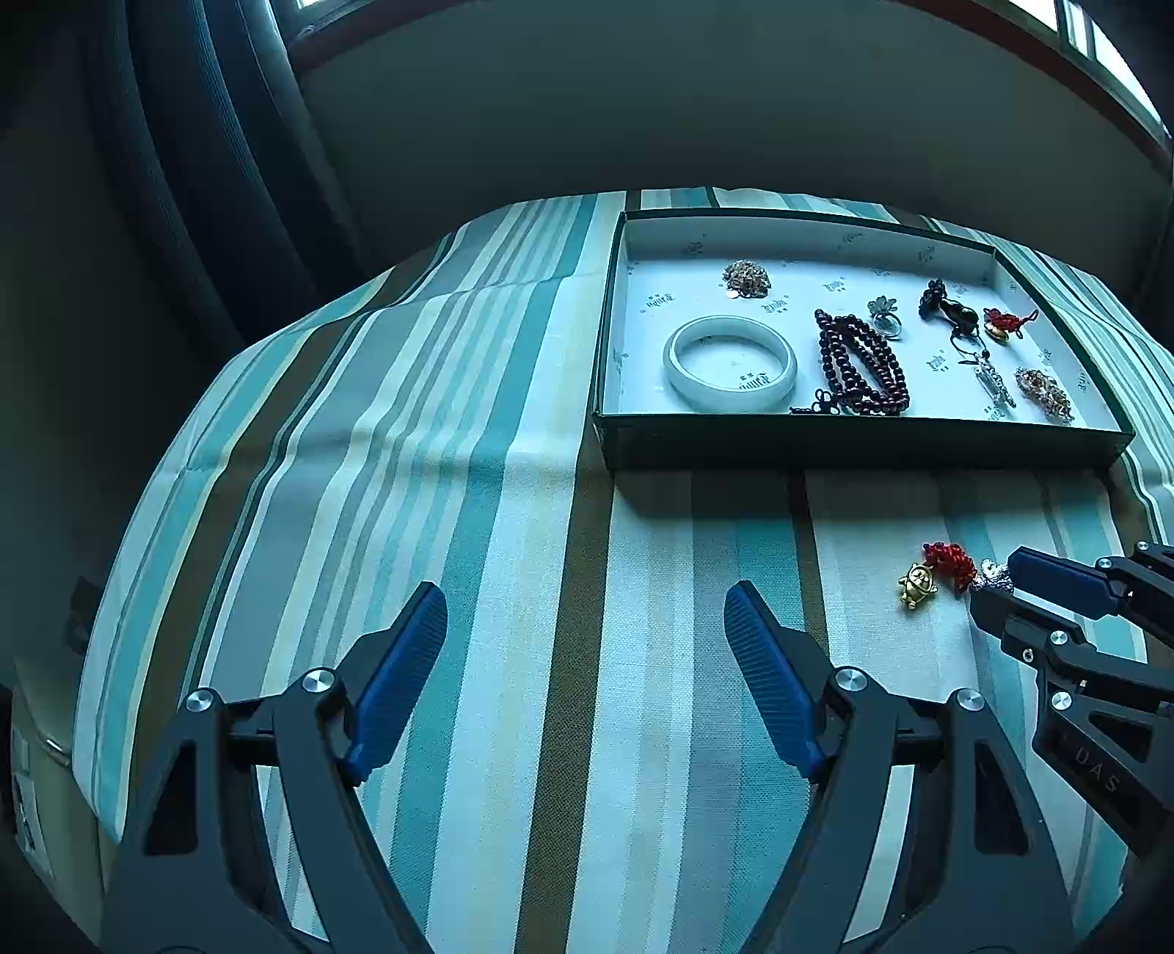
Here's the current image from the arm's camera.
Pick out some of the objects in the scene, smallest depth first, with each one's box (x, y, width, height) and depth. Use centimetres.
striped tablecloth: [74, 189, 1100, 765], 12.8 cm
green jewelry box: [590, 208, 544, 263], 16.3 cm
dark beaded bracelet: [815, 310, 95, 106], 19.9 cm
white jade bangle: [663, 315, 134, 99], 20.2 cm
silver ring: [868, 295, 35, 45], 23.1 cm

